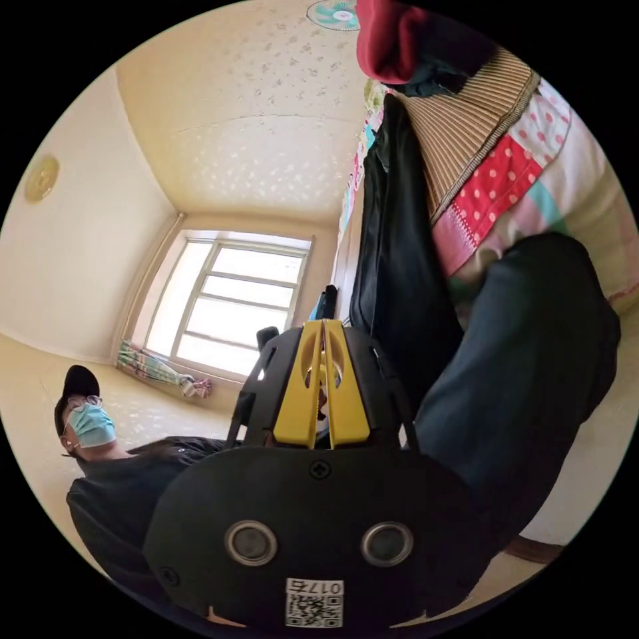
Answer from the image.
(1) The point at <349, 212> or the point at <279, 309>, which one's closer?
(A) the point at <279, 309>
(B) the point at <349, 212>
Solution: B
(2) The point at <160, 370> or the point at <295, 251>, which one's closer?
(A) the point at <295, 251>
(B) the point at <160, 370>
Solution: B
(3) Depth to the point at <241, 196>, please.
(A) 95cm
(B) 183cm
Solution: B
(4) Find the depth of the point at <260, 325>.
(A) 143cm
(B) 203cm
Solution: B
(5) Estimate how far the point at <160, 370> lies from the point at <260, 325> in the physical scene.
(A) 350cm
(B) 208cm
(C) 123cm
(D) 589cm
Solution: C
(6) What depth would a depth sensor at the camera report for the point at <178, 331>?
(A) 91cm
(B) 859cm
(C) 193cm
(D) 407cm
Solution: C
